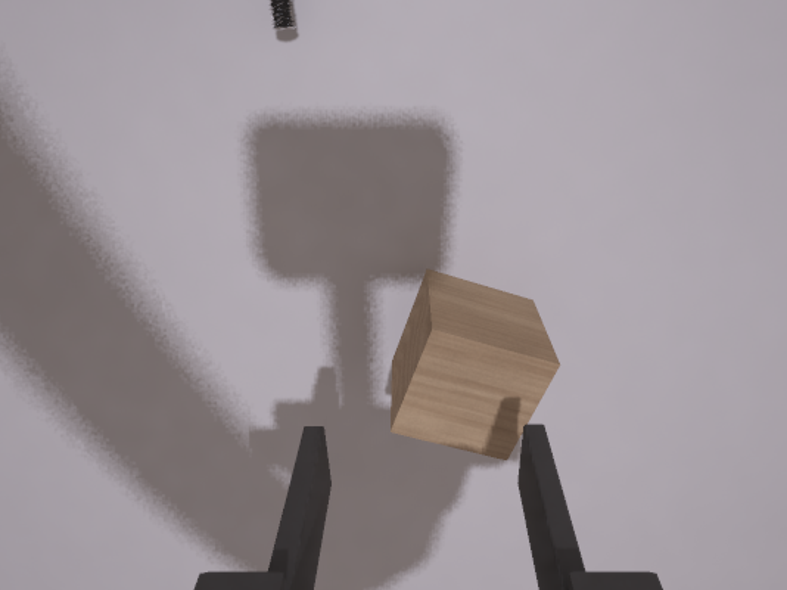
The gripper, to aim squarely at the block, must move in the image up.
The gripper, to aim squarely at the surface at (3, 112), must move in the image up.
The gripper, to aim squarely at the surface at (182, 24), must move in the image up.
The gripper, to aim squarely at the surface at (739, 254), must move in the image up.
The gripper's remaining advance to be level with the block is 0.8 inches.
